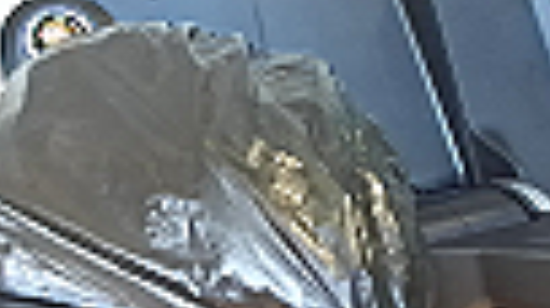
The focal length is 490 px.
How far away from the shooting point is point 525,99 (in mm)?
522

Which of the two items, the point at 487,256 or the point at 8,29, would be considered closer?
the point at 487,256

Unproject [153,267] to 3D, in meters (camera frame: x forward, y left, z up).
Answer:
(0.134, 0.033, -0.031)

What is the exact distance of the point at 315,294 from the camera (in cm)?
12.9

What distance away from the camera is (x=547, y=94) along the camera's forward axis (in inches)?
20.88

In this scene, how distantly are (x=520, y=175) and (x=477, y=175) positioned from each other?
4.2cm

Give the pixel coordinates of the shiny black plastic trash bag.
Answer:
[137, 181]

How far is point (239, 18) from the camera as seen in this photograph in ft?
1.55

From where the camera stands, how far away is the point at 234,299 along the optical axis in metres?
0.13

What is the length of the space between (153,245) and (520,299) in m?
0.19

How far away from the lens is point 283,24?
0.52 metres

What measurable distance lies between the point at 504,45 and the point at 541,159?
129mm

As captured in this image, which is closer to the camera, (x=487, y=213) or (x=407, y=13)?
(x=487, y=213)

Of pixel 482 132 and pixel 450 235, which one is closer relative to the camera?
pixel 450 235

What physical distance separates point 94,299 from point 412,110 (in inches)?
17.41

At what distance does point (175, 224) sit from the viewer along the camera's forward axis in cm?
14.0

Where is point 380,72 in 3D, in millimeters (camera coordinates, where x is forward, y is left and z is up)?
(526, -112, 86)

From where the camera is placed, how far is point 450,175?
1.655 ft
